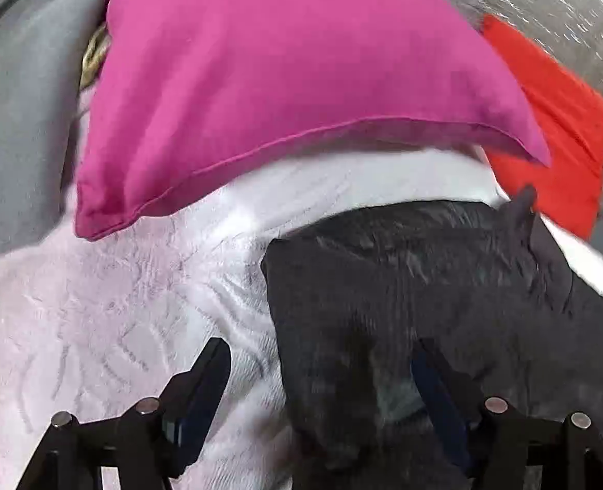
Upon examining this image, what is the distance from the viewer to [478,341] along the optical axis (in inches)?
6.77

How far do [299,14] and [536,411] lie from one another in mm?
278

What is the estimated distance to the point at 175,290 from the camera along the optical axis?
17.9 cm

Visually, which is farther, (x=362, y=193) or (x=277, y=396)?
(x=362, y=193)

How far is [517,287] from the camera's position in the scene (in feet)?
0.691

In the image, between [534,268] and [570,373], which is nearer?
[570,373]

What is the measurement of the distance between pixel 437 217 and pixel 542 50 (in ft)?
2.024

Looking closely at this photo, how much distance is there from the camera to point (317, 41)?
131mm

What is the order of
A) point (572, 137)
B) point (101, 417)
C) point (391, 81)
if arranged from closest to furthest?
point (101, 417) < point (391, 81) < point (572, 137)

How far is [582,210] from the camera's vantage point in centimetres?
46.0

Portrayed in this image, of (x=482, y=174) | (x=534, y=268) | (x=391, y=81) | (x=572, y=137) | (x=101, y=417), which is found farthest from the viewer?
(x=572, y=137)

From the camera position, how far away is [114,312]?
0.515 ft

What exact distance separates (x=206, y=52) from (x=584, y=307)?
0.400 m

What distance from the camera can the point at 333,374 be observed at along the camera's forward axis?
0.137 metres

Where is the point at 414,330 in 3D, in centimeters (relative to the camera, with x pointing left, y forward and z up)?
(-6.2, 16.2, -4.7)

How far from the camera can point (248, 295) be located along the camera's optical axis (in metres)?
0.191

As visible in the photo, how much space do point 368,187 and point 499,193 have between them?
6.96 inches

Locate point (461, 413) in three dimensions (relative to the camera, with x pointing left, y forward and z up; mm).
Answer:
(-41, 65, -43)

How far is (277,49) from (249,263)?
13.3cm

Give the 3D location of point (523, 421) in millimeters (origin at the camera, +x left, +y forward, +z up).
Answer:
(-58, 58, -46)

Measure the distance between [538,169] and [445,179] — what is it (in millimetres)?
343

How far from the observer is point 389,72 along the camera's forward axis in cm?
15.0

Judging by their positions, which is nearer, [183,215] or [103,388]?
[103,388]
